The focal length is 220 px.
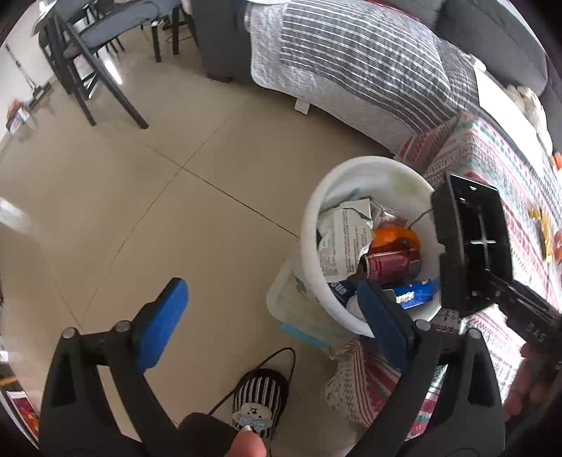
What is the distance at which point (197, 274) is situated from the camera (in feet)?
1.521

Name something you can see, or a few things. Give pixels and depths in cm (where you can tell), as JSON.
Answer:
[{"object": "bin", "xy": [312, 225], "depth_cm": 17.8}, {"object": "blue packet", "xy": [411, 297], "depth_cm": 16.6}, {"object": "can", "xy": [392, 264], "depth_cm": 21.2}, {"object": "wrapper", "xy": [342, 242]}]

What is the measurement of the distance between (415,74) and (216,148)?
0.554 metres

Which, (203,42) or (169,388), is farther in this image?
(203,42)

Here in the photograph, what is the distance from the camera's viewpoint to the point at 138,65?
0.832 m

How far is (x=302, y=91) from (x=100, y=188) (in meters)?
0.699

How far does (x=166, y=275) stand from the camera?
45.9cm

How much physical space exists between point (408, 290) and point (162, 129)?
77.1 cm

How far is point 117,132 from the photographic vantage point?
627 mm

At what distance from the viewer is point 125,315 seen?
414 millimetres

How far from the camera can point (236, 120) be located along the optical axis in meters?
0.625

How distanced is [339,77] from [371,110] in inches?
4.55

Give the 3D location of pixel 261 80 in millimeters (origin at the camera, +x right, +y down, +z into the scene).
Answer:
(-33, -433, 563)

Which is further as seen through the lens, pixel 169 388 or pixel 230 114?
pixel 230 114

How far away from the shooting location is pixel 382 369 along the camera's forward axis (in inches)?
7.61

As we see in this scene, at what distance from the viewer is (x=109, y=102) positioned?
28.07 inches

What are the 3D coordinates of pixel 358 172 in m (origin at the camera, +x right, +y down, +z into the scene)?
(0.094, -0.053, 0.217)

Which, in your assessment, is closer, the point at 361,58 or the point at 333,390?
the point at 333,390
